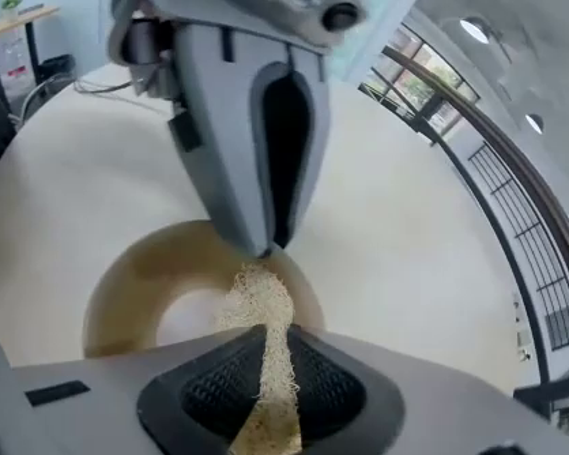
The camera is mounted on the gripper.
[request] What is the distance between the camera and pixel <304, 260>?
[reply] roughly 17.7 cm
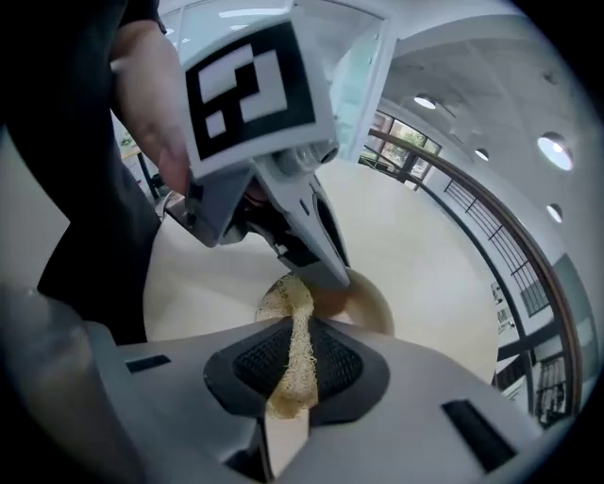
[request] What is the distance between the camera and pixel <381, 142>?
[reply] roughly 344.4 cm
